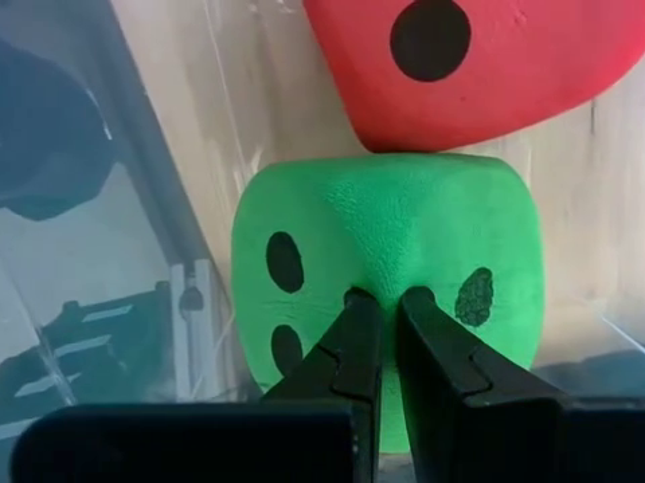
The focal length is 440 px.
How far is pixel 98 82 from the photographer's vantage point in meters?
0.174

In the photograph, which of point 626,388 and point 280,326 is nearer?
point 280,326

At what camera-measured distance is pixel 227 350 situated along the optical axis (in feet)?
0.745

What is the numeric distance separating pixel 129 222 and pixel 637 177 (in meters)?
0.228

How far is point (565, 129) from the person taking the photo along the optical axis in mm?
178

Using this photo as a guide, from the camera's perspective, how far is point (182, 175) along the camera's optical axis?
18.9 cm

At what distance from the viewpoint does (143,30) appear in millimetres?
166

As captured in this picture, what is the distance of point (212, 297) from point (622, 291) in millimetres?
205

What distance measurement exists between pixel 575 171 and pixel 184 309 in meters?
0.192

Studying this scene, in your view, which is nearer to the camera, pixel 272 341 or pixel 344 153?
pixel 272 341

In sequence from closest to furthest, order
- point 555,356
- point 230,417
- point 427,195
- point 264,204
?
point 230,417
point 427,195
point 264,204
point 555,356

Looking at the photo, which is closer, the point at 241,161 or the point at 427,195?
the point at 427,195

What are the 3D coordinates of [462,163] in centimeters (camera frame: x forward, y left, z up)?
(11.2, -3.7, 2.1)

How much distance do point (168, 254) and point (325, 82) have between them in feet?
0.342

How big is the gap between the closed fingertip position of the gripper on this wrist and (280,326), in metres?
0.036

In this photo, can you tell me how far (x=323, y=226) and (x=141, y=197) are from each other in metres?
0.118

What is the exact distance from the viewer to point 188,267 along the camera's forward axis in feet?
0.680

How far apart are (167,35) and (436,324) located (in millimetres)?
148

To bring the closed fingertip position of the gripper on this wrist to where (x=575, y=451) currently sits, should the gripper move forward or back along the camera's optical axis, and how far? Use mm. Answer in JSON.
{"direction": "back", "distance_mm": 75}

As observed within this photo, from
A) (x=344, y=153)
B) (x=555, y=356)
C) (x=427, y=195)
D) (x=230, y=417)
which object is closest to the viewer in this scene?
(x=230, y=417)

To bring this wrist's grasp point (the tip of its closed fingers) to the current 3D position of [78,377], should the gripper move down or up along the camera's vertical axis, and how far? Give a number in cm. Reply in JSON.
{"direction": "down", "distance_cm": 5.3}

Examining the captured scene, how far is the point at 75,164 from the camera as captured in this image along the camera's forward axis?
0.188 metres

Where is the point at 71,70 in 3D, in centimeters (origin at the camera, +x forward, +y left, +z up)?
(17.3, 9.6, 6.6)

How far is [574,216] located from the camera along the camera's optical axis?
0.637ft

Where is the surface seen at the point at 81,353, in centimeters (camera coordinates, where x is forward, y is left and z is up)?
(22.9, 12.2, -5.7)

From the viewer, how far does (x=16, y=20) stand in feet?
0.545

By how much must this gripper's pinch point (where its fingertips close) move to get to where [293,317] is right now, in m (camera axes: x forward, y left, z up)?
(0.012, 0.026, -0.003)
